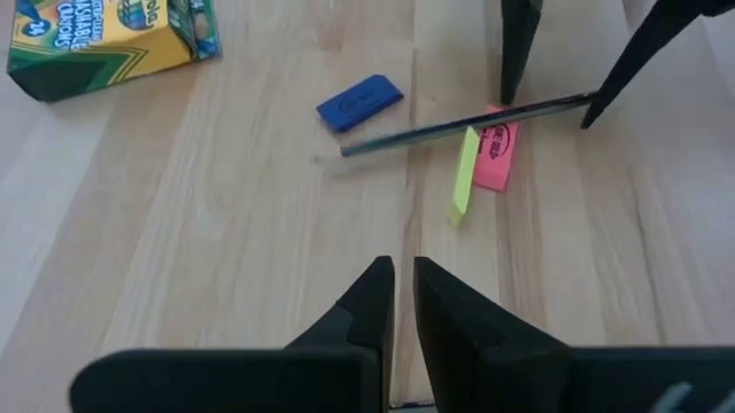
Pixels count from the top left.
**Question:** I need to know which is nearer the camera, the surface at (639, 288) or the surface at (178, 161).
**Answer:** The surface at (639, 288).

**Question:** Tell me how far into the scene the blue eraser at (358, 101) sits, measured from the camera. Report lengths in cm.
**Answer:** Approximately 21.3cm.

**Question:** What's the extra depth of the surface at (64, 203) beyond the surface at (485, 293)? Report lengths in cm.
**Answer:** Approximately 3.0cm.

